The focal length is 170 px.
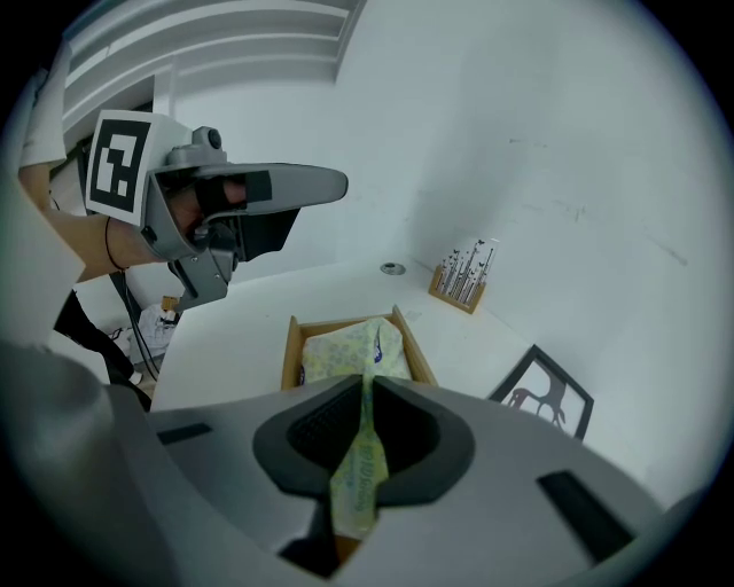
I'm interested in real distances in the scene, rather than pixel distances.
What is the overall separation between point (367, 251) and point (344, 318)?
0.782 feet

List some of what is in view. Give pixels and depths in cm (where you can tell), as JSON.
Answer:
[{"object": "tissue pack", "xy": [360, 459]}, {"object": "box", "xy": [291, 351], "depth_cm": 14.5}]

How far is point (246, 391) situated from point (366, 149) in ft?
1.66

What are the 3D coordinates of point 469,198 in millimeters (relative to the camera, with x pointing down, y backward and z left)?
(-174, -277, -192)

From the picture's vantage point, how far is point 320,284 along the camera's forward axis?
0.37 metres

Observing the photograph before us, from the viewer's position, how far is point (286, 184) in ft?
0.31

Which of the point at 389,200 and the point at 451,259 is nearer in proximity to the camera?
the point at 451,259

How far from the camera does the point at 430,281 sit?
39.7 cm

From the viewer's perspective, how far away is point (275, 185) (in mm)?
91

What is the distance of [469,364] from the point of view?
221 mm

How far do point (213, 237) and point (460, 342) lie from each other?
33.7cm

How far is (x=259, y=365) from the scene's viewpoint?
20.7 centimetres

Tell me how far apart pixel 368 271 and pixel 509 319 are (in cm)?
32.3

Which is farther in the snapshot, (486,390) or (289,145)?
(289,145)

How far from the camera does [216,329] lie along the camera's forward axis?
24.7cm

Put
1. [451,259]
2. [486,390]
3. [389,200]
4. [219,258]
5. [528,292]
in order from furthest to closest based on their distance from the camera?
[389,200], [451,259], [528,292], [486,390], [219,258]

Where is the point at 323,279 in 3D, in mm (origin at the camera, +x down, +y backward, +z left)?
(-27, -387, 100)

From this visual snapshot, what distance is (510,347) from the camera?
0.778 ft
